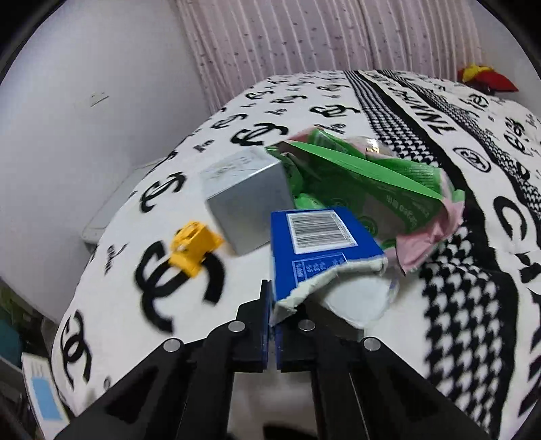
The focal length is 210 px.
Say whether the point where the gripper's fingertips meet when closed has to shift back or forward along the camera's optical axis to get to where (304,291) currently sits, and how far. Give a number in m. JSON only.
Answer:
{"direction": "back", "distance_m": 0.053}

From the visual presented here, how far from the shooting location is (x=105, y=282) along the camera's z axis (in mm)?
194

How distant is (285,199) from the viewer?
0.512 feet

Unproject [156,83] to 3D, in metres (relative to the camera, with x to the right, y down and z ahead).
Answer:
(-0.972, -1.277, 1.191)

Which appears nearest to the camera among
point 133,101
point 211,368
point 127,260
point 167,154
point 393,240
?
point 211,368

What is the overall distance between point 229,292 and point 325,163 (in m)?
0.120

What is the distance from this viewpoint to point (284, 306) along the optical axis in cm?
7.4

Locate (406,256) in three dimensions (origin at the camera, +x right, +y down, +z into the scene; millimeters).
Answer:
(78, 12, 102)

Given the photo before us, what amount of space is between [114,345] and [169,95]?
6.502ft

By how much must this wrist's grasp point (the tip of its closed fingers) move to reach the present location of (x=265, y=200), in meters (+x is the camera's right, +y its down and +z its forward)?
(-0.006, -0.062, 0.021)

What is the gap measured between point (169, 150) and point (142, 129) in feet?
1.131

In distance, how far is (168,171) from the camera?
0.366 metres

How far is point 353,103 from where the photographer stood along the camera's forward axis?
41.3 cm

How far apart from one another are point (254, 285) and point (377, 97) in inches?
22.63

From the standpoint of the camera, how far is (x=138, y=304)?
0.525 ft

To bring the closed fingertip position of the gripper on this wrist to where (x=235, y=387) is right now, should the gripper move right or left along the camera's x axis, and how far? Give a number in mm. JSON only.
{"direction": "left", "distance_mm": 24}

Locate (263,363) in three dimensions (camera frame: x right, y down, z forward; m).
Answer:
(-0.003, 0.044, 0.062)

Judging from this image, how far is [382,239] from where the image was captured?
0.469 ft

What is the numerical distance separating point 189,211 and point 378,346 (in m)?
0.235

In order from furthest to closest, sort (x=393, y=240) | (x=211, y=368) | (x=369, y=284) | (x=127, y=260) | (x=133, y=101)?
(x=133, y=101)
(x=127, y=260)
(x=393, y=240)
(x=369, y=284)
(x=211, y=368)

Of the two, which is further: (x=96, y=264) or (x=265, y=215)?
(x=96, y=264)

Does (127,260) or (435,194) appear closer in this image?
(435,194)

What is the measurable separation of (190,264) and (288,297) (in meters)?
0.116

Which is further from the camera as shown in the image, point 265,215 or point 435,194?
point 265,215

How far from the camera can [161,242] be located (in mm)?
211

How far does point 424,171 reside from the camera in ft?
0.339

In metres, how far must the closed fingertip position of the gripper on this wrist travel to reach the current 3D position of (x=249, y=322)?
0.049
